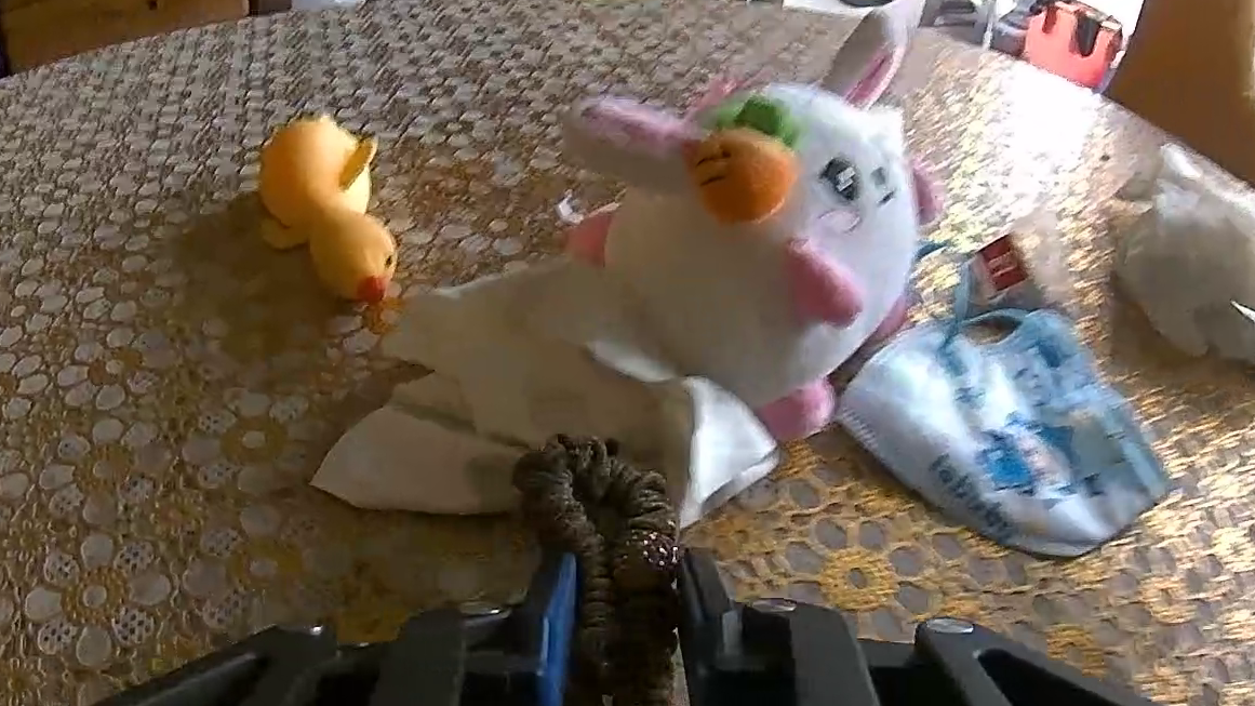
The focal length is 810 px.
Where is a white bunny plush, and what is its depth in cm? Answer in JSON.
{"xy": [768, 223], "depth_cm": 19.4}
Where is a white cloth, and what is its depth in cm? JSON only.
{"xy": [545, 350], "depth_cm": 20.4}
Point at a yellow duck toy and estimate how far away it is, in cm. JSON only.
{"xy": [310, 164], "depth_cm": 27.4}
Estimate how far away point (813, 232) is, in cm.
19.8
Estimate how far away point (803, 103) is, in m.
0.21
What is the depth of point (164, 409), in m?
0.22
